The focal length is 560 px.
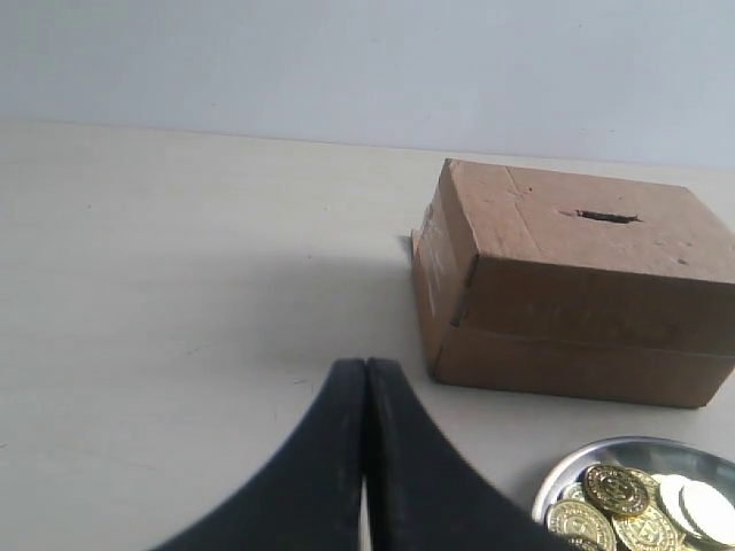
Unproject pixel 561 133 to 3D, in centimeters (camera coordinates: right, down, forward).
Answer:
(25.0, -14.9, 72.6)

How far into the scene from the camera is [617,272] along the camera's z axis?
12.72 inches

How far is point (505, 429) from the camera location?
13.92 inches

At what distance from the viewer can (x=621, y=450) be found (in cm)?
33.3

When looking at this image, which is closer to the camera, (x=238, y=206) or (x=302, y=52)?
(x=238, y=206)

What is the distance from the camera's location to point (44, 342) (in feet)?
1.192

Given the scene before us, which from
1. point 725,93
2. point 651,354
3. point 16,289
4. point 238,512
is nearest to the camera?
point 238,512

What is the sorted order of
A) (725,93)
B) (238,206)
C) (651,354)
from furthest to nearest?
(725,93), (238,206), (651,354)

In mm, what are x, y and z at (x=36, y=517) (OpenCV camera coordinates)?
(-157, 127, 271)

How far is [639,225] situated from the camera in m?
0.374

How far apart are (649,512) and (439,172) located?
1.418ft

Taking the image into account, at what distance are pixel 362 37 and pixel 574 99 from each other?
0.906 feet

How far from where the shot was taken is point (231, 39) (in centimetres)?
60.7

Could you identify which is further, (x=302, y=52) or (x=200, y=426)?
(x=302, y=52)

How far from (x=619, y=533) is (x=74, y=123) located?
640 mm

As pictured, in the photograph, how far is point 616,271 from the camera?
1.058ft

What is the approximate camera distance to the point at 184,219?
19.92 inches

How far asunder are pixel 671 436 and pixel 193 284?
34.7 centimetres

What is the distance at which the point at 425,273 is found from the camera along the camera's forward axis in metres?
0.427

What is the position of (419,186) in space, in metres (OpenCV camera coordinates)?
(0.060, -0.070, 0.625)

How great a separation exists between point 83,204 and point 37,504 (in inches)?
11.57

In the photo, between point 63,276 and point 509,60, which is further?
point 509,60

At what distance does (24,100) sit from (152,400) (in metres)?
0.447
